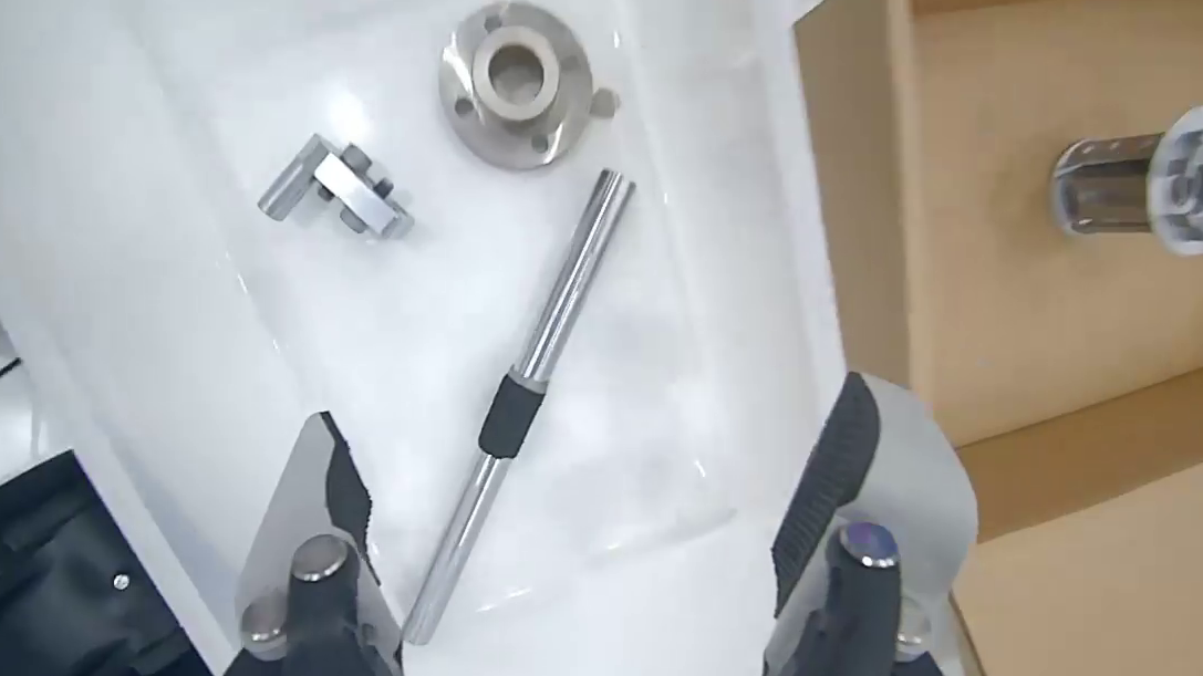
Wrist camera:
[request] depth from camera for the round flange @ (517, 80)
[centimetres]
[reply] It's about 19.7 cm away.
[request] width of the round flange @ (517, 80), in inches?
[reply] Around 2.3 in, I'd say.
